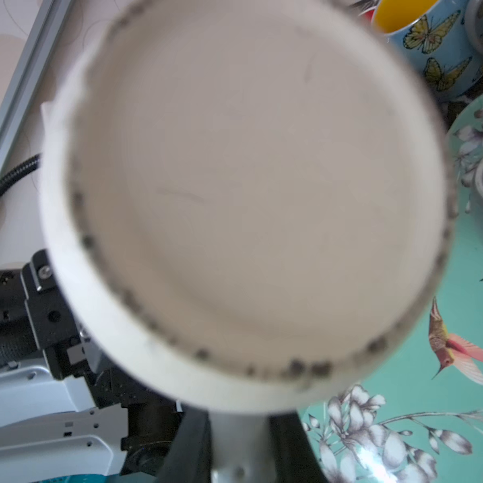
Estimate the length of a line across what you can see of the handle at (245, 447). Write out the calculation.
Actual span: about 1.4 cm
Endpoints: (211, 447), (272, 447)
Apparent span = 272 - 211 = 61 px
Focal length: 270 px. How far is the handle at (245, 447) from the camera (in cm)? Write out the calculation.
Distance from the camera = focal length * actual span / apparent span = 270 * 1.4 / 61 = 6.2 cm
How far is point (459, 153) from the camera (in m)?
0.290
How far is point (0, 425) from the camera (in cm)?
23.3
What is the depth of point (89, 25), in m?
0.459
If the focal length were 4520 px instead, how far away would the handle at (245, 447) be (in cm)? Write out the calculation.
Distance from the camera = focal length * actual span / apparent span = 4520 * 1.4 / 61 = 103.7 cm
